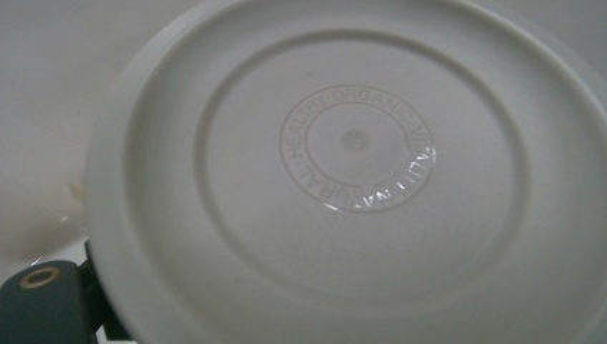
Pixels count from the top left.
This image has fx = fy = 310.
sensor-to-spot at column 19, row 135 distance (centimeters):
9.5
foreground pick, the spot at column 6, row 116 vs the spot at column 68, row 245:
spot at column 6, row 116
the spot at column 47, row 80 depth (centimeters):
9.2
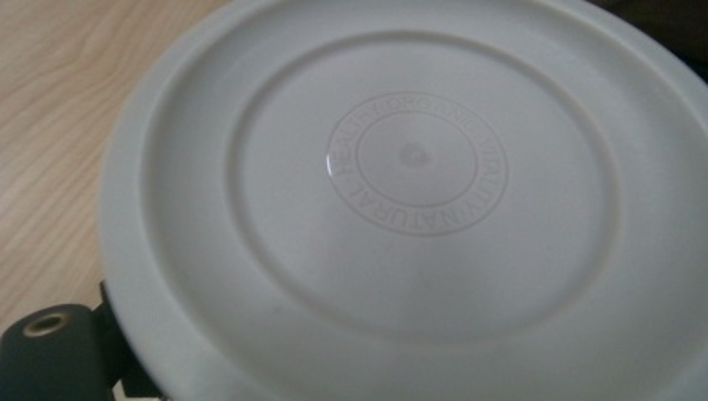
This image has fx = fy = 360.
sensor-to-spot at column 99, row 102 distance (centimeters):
17.5
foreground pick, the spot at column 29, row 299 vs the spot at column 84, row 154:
spot at column 29, row 299
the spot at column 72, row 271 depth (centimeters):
13.0
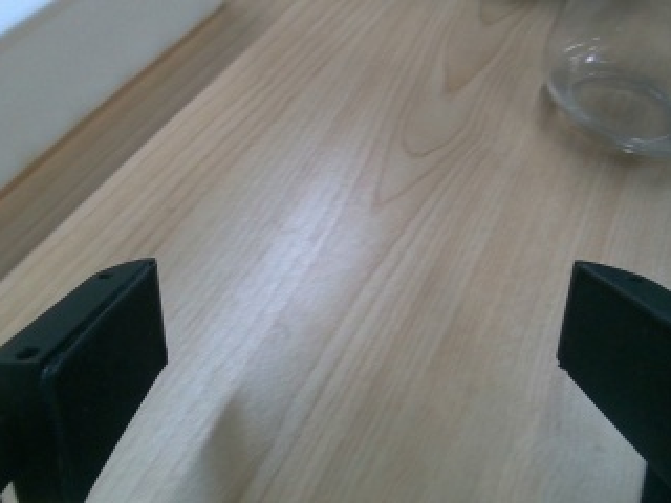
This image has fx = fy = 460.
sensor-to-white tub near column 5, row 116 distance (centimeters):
14.2
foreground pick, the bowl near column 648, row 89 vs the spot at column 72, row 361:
spot at column 72, row 361
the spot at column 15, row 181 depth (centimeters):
16.6
